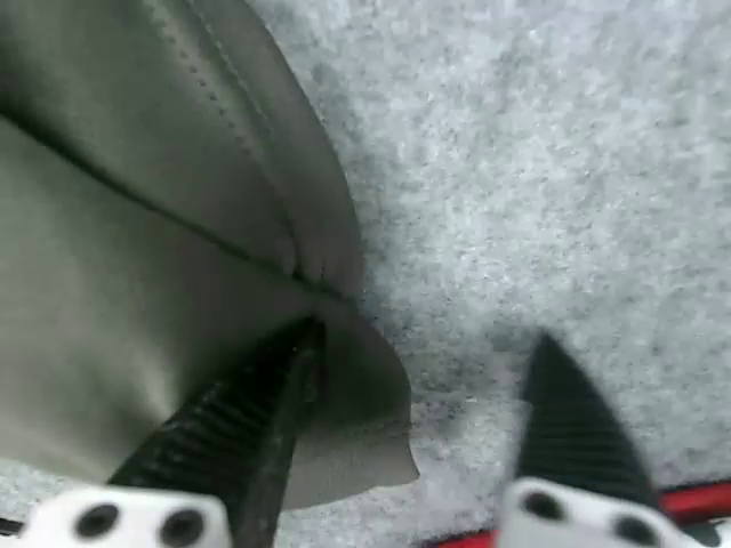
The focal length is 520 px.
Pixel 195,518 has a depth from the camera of 2.9 inches.
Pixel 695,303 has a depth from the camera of 4.9 inches.
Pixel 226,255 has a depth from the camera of 4.6 inches.
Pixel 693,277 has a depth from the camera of 4.8 inches.
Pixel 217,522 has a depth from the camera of 2.9 inches.
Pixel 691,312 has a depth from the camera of 5.0 inches.
